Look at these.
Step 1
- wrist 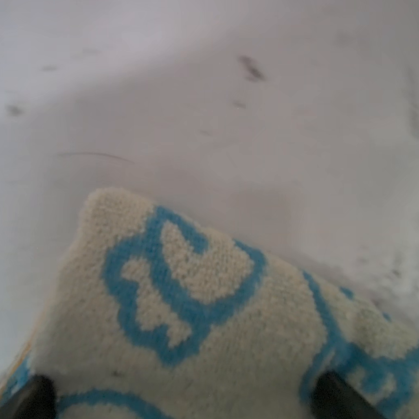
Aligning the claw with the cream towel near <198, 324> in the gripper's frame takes 0.4 cm right and 2.2 cm up.
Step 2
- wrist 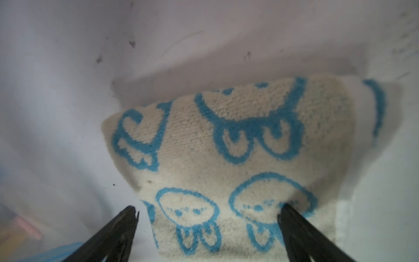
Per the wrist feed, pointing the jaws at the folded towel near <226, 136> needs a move up.
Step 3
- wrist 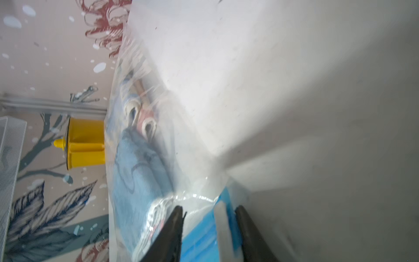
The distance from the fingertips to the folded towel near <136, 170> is 11.7 cm.
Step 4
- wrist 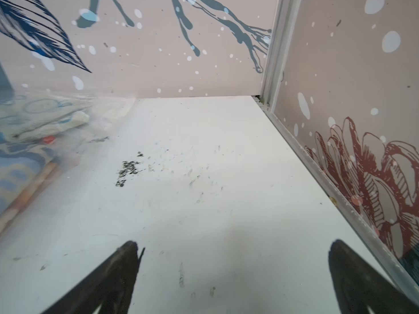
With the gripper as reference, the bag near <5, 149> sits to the left.
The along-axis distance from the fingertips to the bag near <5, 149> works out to 13.9 cm.
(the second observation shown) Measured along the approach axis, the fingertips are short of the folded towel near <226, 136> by 0.5 cm.
